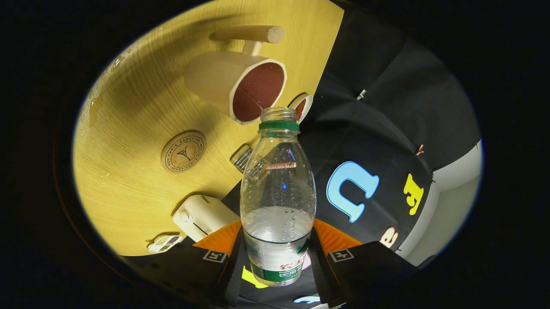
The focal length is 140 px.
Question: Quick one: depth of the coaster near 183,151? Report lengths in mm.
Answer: 214

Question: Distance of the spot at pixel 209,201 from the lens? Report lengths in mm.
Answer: 319

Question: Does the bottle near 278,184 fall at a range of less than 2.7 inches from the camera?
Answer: no

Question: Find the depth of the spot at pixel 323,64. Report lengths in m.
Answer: 0.444

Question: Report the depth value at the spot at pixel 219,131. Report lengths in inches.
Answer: 11.2

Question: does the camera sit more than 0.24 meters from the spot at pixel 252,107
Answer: no

